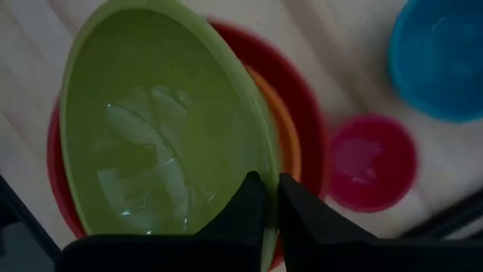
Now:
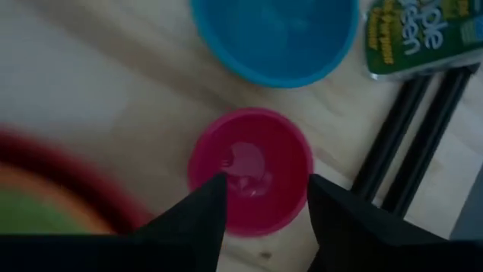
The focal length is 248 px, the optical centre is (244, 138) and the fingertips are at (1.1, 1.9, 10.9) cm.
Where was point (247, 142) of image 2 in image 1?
[374, 142]
